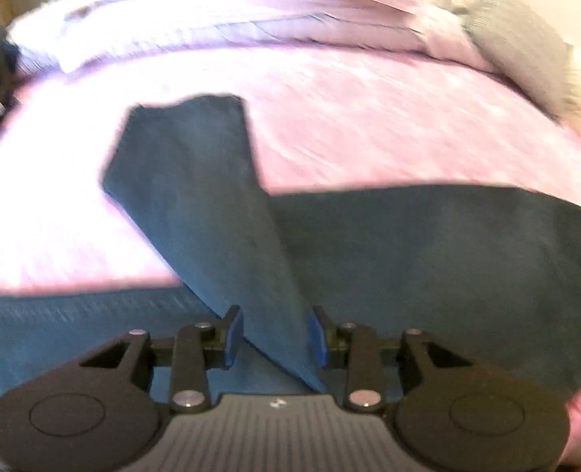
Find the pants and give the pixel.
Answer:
[407,258]

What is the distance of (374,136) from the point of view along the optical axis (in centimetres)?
41.3

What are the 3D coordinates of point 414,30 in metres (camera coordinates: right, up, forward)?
(0.294, 0.480, 0.535)

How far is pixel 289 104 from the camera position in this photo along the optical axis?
1.411ft

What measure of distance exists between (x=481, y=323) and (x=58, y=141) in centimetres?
60.8

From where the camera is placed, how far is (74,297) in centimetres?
22.0

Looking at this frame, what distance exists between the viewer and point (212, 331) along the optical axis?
0.334 ft

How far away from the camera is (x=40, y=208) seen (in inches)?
11.09

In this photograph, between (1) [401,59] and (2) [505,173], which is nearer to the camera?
(2) [505,173]

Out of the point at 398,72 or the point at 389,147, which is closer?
the point at 389,147

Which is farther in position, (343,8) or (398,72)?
(398,72)

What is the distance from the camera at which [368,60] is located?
563 millimetres

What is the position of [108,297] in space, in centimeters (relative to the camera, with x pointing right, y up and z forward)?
(-16.0, -5.4, 22.6)

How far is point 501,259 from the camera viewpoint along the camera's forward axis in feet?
0.92

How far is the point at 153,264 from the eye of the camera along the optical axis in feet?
0.86

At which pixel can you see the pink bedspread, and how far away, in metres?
(367, 125), 0.426 metres

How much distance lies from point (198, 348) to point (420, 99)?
1.925ft

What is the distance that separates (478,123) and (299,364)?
583 millimetres
